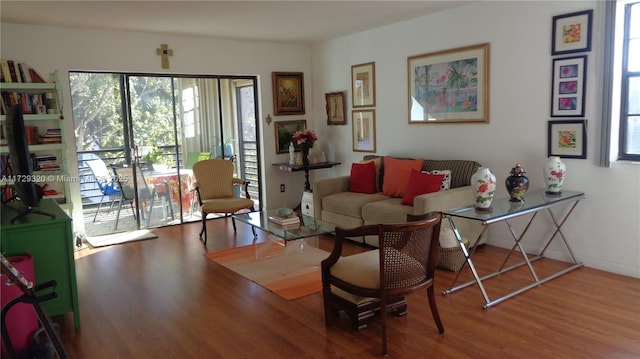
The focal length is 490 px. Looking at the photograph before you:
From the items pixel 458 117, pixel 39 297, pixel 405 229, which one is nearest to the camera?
pixel 39 297

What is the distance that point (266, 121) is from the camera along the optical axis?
691cm

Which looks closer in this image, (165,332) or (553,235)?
(165,332)

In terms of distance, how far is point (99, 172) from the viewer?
5824 mm

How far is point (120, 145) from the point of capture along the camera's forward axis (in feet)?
19.5

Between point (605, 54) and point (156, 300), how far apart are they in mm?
4000

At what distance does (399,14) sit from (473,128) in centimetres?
147

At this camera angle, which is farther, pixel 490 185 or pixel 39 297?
pixel 490 185

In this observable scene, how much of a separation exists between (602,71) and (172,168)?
4868 millimetres

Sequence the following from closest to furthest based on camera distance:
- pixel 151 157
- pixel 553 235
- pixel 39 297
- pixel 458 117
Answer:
1. pixel 39 297
2. pixel 553 235
3. pixel 458 117
4. pixel 151 157

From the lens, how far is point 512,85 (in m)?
4.59

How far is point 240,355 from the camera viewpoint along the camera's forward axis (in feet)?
9.38

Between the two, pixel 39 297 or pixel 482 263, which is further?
pixel 482 263

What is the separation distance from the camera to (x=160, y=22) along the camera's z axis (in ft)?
17.1

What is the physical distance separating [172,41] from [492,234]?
4.36 meters

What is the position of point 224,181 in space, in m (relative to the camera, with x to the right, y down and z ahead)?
(-1.15, 0.02, 5.89)

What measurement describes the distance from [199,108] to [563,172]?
14.5 feet

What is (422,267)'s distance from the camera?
2.96 m

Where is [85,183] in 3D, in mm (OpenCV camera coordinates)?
(-2745, 47, 5730)

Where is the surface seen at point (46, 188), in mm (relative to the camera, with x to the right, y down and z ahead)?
(-2953, 97, 5285)

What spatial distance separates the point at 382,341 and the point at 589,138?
260cm

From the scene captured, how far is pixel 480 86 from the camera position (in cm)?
485

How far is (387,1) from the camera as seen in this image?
15.4 feet
